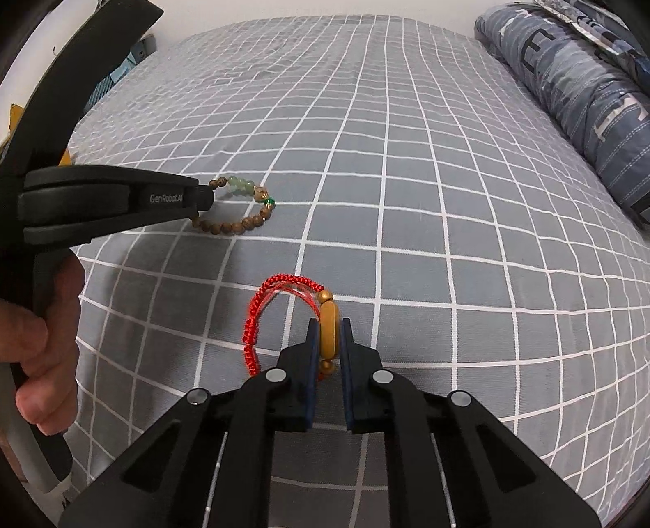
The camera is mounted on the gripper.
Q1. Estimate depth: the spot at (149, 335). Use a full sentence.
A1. The camera is separated from the spot at (149, 335) by 5.3 inches.

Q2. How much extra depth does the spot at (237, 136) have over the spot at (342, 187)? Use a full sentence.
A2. In this image, the spot at (237, 136) is behind the spot at (342, 187) by roughly 2.2 inches.

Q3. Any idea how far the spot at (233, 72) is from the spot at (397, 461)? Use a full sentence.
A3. The spot at (233, 72) and the spot at (397, 461) are 24.6 inches apart.

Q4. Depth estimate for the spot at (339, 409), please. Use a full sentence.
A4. The spot at (339, 409) lies at roughly 4.6 inches from the camera.

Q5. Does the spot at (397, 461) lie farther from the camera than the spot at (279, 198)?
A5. no

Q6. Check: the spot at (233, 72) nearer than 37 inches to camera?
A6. yes

